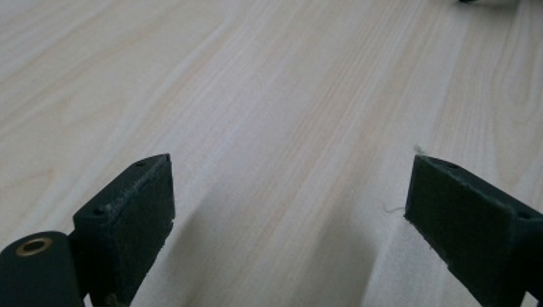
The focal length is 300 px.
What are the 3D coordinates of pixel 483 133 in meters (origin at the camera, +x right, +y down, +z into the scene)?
(0.102, -0.010, 0.144)

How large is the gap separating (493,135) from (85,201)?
0.183 m

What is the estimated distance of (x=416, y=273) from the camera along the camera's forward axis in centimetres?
11.2

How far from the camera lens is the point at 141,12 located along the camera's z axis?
16.2 centimetres

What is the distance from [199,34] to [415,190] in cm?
13.0

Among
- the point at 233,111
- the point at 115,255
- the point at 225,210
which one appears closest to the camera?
the point at 115,255

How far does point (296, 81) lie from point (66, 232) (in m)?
0.117

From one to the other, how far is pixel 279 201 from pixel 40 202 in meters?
0.092

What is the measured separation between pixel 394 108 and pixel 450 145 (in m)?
0.030

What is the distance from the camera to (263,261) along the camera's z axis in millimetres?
109

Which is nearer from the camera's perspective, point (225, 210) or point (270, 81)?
point (225, 210)

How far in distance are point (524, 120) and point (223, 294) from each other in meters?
0.165

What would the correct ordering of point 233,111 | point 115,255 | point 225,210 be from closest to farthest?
1. point 115,255
2. point 225,210
3. point 233,111

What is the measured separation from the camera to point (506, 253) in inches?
2.51

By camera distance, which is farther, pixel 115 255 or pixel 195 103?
pixel 195 103

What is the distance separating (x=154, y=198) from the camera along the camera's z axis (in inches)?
3.09

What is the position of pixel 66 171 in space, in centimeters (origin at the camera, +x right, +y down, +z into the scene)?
(-8.3, 0.7, 11.7)

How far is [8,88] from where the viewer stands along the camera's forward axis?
133 millimetres

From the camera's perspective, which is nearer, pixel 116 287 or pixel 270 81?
pixel 116 287

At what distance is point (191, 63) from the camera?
0.487 feet

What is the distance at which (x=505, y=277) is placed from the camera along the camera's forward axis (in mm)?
65

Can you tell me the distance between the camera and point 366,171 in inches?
5.09

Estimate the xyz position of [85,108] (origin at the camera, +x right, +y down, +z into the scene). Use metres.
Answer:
(-0.084, -0.020, 0.131)
